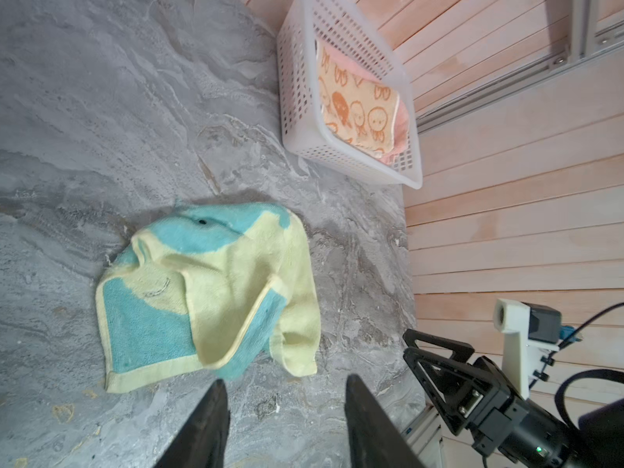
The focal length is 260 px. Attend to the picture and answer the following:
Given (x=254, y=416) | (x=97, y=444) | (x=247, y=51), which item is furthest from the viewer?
(x=247, y=51)

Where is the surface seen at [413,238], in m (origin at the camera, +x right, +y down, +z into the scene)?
(0.296, 0.014, 0.809)

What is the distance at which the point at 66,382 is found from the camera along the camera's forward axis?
188mm

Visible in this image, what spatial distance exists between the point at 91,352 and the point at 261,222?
8.07 inches

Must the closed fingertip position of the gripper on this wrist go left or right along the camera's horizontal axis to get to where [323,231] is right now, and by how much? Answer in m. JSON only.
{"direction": "right", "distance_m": 0.029}

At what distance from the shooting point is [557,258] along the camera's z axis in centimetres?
61.9

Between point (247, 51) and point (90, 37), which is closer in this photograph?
point (90, 37)

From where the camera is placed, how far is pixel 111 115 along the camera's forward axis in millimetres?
243

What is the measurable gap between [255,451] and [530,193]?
2.438 ft

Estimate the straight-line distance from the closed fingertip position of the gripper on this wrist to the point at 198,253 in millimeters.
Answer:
215

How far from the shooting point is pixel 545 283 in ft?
2.061

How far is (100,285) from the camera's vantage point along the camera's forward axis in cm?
21.5

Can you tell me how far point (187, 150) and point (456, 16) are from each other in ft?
1.757

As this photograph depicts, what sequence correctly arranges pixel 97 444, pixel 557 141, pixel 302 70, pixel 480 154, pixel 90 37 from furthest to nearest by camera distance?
pixel 480 154 → pixel 557 141 → pixel 302 70 → pixel 90 37 → pixel 97 444

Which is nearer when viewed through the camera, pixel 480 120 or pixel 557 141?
pixel 557 141

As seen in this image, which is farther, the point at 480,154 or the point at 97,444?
the point at 480,154

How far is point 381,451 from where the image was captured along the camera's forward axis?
0.062 m

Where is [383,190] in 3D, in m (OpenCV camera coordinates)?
(0.177, -0.100, 0.682)

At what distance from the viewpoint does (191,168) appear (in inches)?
11.75

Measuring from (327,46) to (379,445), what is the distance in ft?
1.769

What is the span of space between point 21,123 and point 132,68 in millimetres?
116

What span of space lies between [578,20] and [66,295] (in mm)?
820

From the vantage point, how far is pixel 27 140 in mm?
194

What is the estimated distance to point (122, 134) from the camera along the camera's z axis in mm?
248

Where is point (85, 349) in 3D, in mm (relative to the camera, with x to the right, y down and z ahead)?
(-191, 91, 201)

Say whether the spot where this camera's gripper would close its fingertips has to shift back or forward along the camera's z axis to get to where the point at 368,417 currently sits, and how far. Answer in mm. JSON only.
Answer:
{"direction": "back", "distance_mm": 20}

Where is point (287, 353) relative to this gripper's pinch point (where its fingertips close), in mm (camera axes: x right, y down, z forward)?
(-25, 96, 254)
